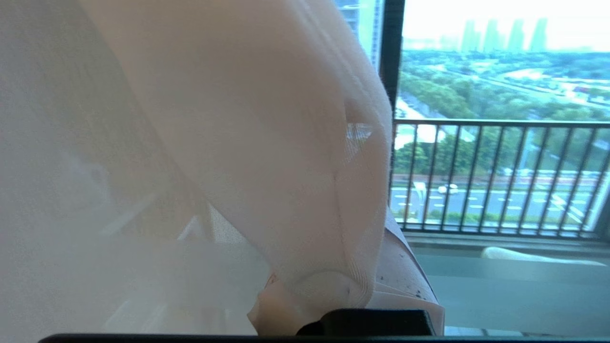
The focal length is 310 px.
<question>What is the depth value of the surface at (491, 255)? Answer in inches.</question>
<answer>34.0in.</answer>
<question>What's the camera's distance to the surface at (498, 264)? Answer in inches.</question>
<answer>34.1in.</answer>
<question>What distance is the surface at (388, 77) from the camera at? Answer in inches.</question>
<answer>32.4in.</answer>
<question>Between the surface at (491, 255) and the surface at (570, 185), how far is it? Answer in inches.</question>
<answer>11.1in.</answer>
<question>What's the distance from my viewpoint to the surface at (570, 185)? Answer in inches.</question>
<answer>32.9in.</answer>
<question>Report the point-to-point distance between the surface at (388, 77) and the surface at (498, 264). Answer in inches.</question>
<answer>23.9in.</answer>
